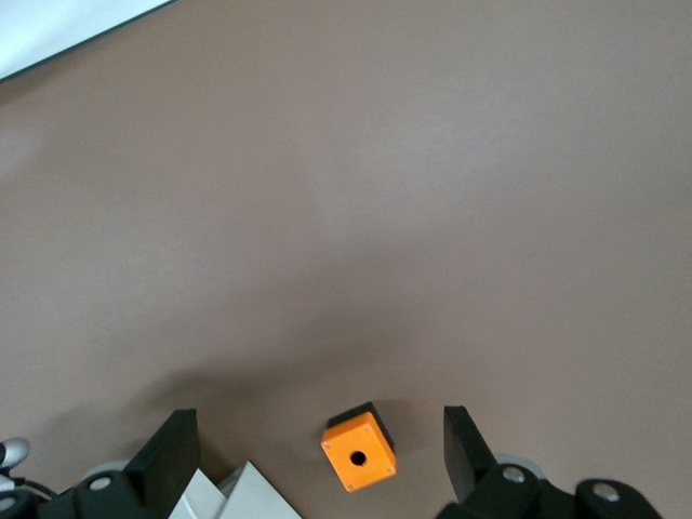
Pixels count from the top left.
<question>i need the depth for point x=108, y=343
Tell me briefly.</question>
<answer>I'd say 621 mm.</answer>
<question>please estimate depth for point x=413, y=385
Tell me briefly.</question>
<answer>Its depth is about 583 mm.</answer>
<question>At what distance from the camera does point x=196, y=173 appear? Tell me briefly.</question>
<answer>Approximately 568 mm.</answer>
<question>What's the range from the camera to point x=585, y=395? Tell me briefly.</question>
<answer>Point x=585, y=395 sits about 560 mm away.</answer>
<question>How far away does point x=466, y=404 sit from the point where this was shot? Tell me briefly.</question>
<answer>Looks like 580 mm.</answer>
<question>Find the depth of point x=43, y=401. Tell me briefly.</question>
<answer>Roughly 647 mm.</answer>
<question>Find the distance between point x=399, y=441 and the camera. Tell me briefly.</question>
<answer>Maybe 599 mm.</answer>
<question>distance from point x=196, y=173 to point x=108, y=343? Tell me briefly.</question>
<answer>290 mm or so.</answer>
